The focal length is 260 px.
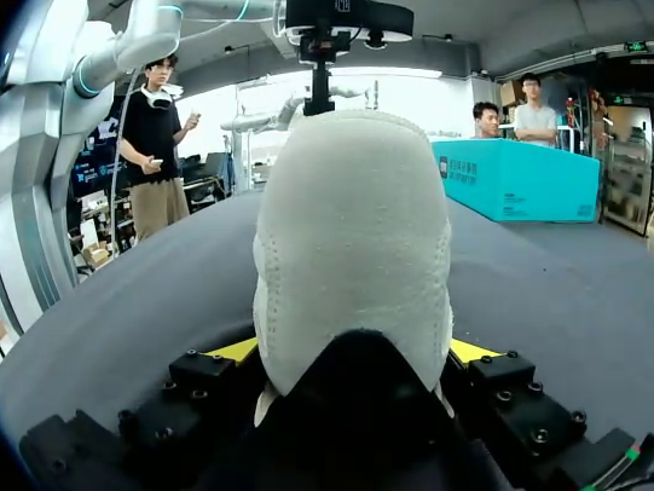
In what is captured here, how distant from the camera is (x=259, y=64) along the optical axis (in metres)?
3.982

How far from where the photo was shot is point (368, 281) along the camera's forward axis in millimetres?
69

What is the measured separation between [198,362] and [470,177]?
509mm

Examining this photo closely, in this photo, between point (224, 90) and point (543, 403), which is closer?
point (543, 403)

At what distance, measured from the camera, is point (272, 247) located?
0.251ft

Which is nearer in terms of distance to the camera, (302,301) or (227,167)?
(302,301)

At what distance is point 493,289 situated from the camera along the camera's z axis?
18.1 cm

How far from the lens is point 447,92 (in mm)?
3791

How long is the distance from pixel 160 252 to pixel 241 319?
26.9cm

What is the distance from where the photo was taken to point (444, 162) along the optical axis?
557mm

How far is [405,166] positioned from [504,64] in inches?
206.98

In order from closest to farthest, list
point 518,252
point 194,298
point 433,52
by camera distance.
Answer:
point 194,298 → point 518,252 → point 433,52

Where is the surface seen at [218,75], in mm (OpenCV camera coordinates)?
(-2338, -3454, 4028)

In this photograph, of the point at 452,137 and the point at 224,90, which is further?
the point at 224,90

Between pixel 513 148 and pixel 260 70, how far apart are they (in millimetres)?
5226

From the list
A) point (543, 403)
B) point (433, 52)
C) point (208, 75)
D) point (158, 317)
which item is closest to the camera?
point (543, 403)

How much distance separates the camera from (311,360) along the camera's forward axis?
0.071 m

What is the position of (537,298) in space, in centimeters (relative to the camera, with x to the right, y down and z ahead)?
(17.4, 4.4, 15.5)

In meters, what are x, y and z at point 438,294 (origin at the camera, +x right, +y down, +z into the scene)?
(0.034, 0.015, 0.072)

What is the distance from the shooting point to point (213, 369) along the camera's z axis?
0.070 metres

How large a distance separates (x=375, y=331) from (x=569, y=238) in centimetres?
40.6

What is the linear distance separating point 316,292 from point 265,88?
2.218 metres

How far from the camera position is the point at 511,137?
10.867ft
